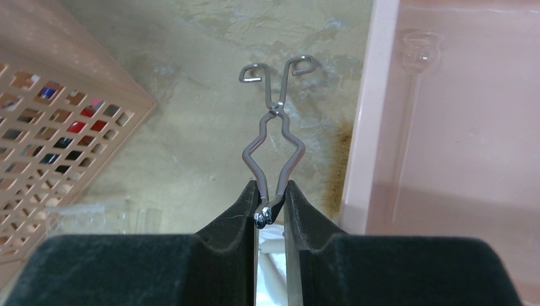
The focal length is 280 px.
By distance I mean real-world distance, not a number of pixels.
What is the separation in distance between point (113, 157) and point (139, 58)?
0.407ft

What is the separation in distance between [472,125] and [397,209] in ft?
0.332

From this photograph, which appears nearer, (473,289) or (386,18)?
(473,289)

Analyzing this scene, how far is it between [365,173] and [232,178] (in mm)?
187

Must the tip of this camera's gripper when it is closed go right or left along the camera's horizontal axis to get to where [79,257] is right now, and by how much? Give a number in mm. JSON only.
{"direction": "left", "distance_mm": 22}

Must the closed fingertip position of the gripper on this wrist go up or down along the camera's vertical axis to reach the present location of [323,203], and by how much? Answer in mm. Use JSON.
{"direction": "down", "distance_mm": 29}

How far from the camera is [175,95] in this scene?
1.048 ft

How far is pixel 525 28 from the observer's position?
0.247 m

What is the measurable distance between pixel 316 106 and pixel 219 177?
0.417 ft

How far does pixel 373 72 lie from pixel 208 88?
0.219 m

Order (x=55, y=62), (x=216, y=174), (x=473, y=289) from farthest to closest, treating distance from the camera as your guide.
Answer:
(x=216, y=174) > (x=55, y=62) > (x=473, y=289)

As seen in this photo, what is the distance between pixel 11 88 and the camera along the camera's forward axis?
7.77 inches

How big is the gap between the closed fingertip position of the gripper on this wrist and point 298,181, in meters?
0.132

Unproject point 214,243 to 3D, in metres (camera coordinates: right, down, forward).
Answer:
(-0.016, 0.022, 0.071)

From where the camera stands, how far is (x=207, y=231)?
3.25 inches

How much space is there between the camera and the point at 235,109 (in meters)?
0.302

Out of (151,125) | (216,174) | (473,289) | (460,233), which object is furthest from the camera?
(151,125)

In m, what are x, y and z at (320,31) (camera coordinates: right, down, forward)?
(0.048, -0.133, 0.292)

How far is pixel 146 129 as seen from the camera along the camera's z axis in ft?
1.058

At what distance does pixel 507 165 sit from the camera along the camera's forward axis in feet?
0.785

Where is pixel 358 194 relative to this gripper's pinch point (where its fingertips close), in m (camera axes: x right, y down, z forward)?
(0.041, 0.002, -0.021)

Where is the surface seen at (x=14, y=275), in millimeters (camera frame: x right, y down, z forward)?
(-324, 146, 340)

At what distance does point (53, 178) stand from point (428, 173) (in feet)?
1.213

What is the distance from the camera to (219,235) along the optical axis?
7.7cm

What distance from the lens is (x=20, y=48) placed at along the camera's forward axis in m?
0.185

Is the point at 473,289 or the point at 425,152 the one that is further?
the point at 425,152

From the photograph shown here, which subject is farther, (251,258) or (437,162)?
(437,162)
